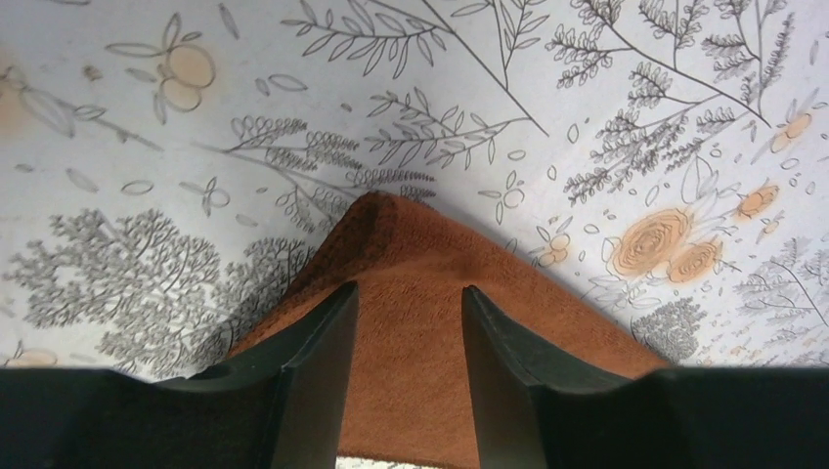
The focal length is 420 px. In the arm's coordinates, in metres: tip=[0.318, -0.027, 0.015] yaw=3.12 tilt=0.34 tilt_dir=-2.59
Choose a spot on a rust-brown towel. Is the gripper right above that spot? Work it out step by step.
Rust-brown towel: at (395, 248)
Spot straight below the gripper: (403, 279)
Error right in the image ≈ -0.003 m
Error up in the image ≈ 0.017 m
Image right, in the arm's axes = (cos(yaw), sin(yaw)) = (cos(3.12), sin(3.12)) = (-1.000, 0.022)
Image up, in the arm's axes = (-sin(yaw), cos(yaw)) = (-0.022, -1.000)
Move = error right × image right + error up × image up = -0.003 × (-1.000, 0.022) + 0.017 × (-0.022, -1.000) = (0.003, -0.017) m
Target = tip + move = (0.318, -0.027) + (0.003, -0.017) = (0.321, -0.044) m
Distance to move = √(0.003² + (-0.017)²) = 0.017 m
Lined up (within 0.02 m)? 0.017 < 0.02, so yes
